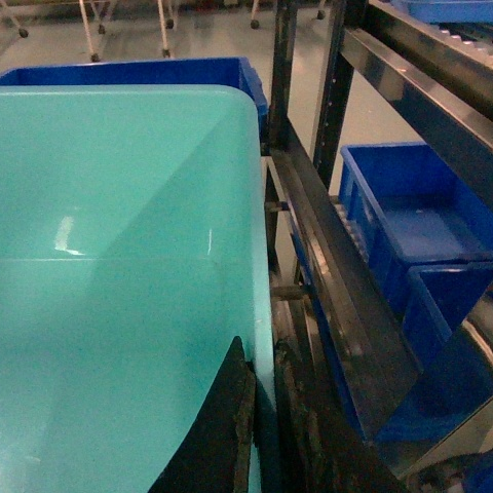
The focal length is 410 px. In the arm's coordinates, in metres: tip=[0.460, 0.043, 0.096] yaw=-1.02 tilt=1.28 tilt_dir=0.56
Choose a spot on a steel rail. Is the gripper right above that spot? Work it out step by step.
Steel rail: at (347, 277)
Spot straight below the gripper: (259, 345)
Gap right in the picture ≈ 0.116 m
Gap up in the picture ≈ 0.252 m
Picture right, in the arm's axes = (cos(yaw), sin(yaw)) = (cos(-1.02), sin(-1.02)) = (0.523, -0.852)
Picture up, in the arm's axes = (-sin(yaw), cos(yaw)) = (0.852, 0.523)
Move = gap right × picture right + gap up × picture up = 0.116 × (0.523, -0.852) + 0.252 × (0.852, 0.523) = (0.275, 0.033) m
Target = tip + move = (0.460, 0.043) + (0.275, 0.033) = (0.735, 0.076) m
Distance to move = √(0.275² + 0.033²) = 0.277 m
Lined up (within 0.02 m)? 0.277 ≥ 0.02, so no
